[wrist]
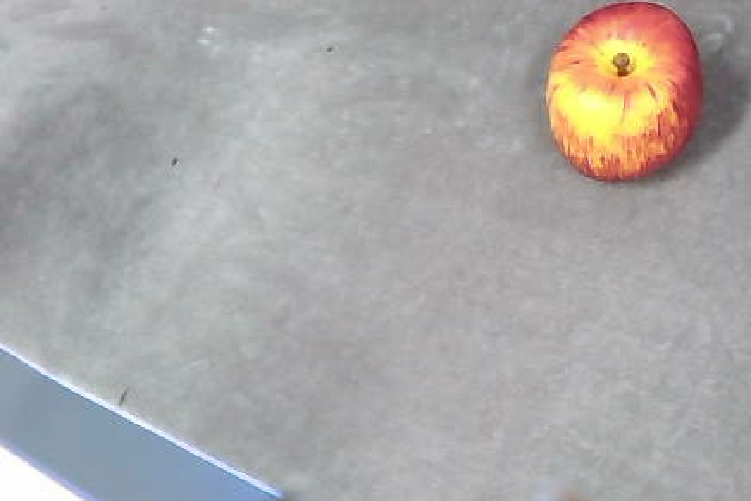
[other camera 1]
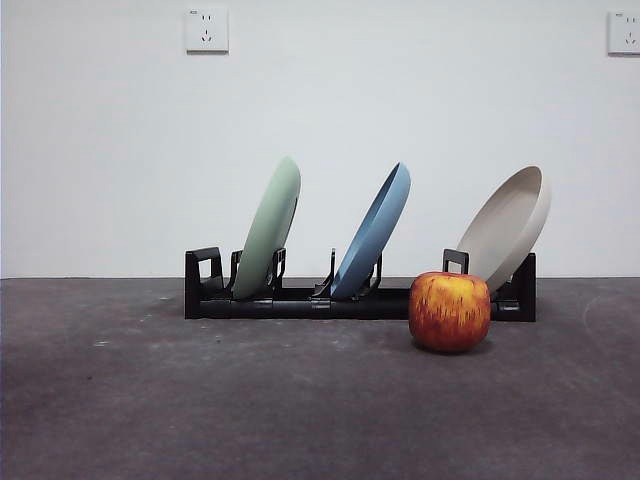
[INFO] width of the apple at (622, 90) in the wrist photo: 2.6 inches.
